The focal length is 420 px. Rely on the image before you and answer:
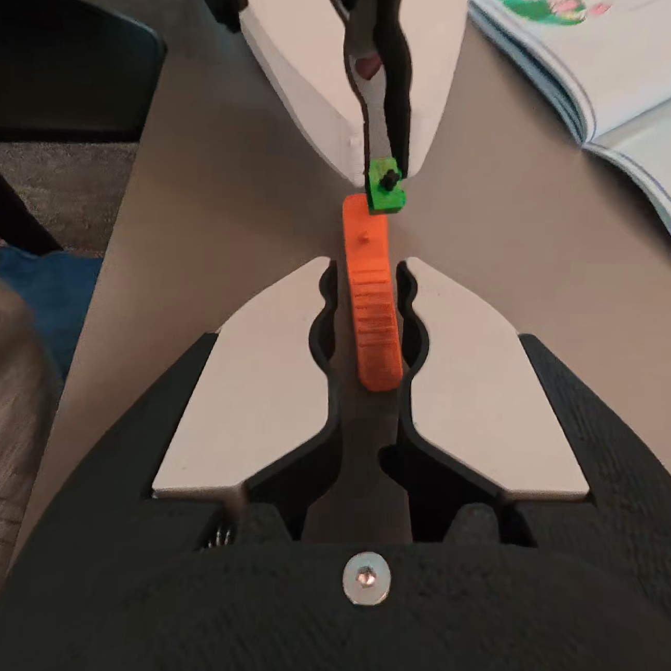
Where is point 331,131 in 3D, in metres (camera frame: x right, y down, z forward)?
(-0.001, -0.060, 0.116)

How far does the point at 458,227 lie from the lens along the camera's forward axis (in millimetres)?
163

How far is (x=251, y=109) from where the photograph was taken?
0.17 m

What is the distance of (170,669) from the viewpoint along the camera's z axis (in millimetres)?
49

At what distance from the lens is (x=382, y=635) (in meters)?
0.05

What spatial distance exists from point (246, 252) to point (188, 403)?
0.290ft

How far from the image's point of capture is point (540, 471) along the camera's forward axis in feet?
0.22

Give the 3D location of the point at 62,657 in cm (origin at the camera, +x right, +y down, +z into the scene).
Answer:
(-2.8, 3.3, 5.1)

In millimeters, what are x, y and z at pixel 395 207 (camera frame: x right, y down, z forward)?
(19, -42, 127)

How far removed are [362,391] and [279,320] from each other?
2.28 inches

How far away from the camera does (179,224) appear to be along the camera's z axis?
160mm

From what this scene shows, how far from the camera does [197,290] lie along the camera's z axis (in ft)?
0.51

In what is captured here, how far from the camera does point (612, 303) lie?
0.515ft

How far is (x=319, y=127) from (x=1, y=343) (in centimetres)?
17.8

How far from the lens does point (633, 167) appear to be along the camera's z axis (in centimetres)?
15.8

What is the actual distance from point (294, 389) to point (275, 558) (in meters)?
0.03
